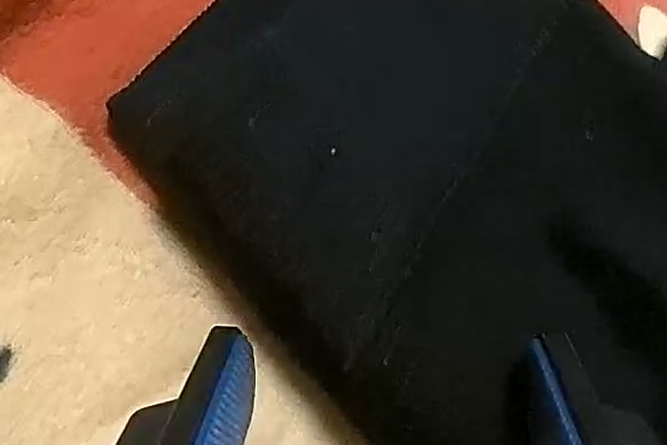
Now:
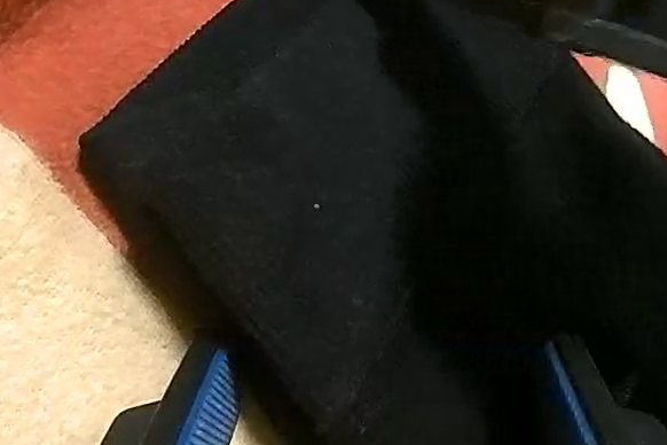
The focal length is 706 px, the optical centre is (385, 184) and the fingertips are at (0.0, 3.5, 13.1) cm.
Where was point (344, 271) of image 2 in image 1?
[363, 211]
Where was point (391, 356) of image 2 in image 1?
[412, 290]
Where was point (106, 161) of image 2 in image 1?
[132, 122]
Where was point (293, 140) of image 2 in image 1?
[311, 90]
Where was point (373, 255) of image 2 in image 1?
[391, 195]
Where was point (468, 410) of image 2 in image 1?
[491, 344]
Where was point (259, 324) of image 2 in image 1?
[283, 268]
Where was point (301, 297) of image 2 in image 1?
[323, 239]
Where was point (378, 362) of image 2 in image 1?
[400, 296]
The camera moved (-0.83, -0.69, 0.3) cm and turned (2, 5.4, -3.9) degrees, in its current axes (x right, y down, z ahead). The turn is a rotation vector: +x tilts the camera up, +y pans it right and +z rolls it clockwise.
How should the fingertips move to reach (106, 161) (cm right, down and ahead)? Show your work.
Same point in image 1: (132, 122)
Lens distortion: too large to triangulate
Estimated depth ≈ 11.7 cm
Right of the camera ≈ -4.9 cm
Down from the camera ≈ -0.4 cm
Offset = (right, down, depth) - fingertips = (-4.9, -0.4, 11.7) - (0.0, 3.5, 13.1) = (-4.9, -3.9, -1.4) cm
Is that point where the fingertips would close? no
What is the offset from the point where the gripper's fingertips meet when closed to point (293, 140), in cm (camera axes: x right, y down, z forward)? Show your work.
Same point in image 1: (311, 90)
Lens distortion: small
With the camera's turn undone = (311, 90) rotated by (-2, -5.4, 3.9) degrees = (249, 107)
Shift in x = 249 - 293 = -44 px
Pixels from centre = 249 - 385 = -136 px
Depth = (focal length * move right - pixels from centre * move ahead) / shift = (706 * (-0.83) - (-136) * 0.3) / (-44) = (-585.98 - (-40.8)) / (-44) = -545.18 / (-44) = 12.4 cm
Right of the camera = (x - centre x) * depth / focal length = (293 - 385) * 12.4 / 706 = -1.6 cm
Down from the camera = (y - centre y) * depth / focal length = (140 - 184) * 12.4 / 706 = -0.8 cm
Offset = (right, down, depth) - fingertips = (-1.6, -0.8, 12.4) - (0.0, 3.5, 13.1) = (-1.6, -4.3, -0.7) cm
Is that point where the fingertips would close? no
